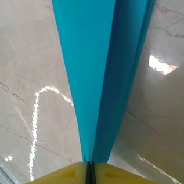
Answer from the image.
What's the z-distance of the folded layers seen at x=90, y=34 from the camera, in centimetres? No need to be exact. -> 8 centimetres
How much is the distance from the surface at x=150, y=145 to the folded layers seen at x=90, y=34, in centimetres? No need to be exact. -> 5 centimetres
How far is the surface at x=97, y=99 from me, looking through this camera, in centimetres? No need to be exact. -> 9 centimetres
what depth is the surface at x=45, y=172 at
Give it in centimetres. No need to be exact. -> 16 centimetres
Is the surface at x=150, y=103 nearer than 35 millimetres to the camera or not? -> nope
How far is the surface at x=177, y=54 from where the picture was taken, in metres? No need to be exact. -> 0.07 metres
